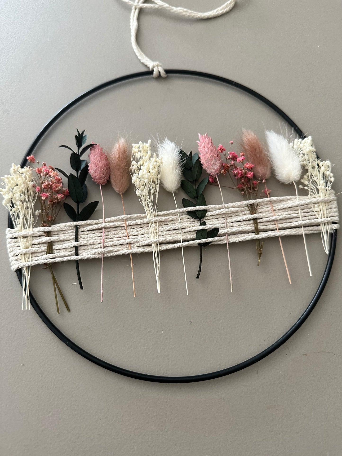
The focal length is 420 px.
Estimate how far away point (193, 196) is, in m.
0.325
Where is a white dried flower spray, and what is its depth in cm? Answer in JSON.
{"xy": [171, 177], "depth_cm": 31.9}
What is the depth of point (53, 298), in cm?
31.7
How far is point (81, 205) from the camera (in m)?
0.328
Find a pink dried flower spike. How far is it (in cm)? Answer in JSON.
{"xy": [213, 171], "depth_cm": 32.3}
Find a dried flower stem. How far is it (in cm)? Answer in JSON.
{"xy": [102, 247], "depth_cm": 31.5}
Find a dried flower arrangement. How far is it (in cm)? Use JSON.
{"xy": [171, 180], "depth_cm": 32.0}
